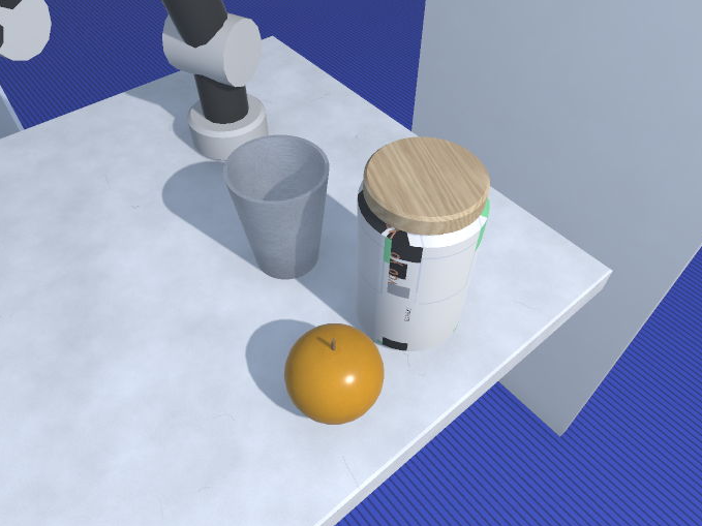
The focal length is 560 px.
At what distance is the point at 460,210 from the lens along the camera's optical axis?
0.315 meters

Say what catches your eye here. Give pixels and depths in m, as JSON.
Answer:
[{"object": "jar", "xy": [418, 240], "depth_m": 0.324}, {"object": "cup", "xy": [280, 222], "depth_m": 0.399}]

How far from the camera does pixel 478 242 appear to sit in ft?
1.135

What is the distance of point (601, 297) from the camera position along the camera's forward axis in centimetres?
89.7

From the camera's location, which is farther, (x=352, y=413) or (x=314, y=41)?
(x=314, y=41)

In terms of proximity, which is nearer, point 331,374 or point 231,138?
point 331,374

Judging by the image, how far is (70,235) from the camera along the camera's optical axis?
493mm

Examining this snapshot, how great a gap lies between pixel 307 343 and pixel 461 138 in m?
0.707

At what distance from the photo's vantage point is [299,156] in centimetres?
43.6

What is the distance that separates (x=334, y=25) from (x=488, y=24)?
167.9 cm

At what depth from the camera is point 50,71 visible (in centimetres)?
208.7

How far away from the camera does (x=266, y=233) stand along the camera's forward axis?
41.0 centimetres

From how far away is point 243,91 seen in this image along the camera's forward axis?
0.532 m

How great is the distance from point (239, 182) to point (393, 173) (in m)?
0.145

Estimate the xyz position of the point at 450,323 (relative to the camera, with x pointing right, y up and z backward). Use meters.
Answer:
(0.072, -0.044, -0.402)

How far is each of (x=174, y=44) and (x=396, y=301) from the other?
304 mm

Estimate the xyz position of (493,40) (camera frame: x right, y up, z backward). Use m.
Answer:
(0.209, 0.325, -0.815)
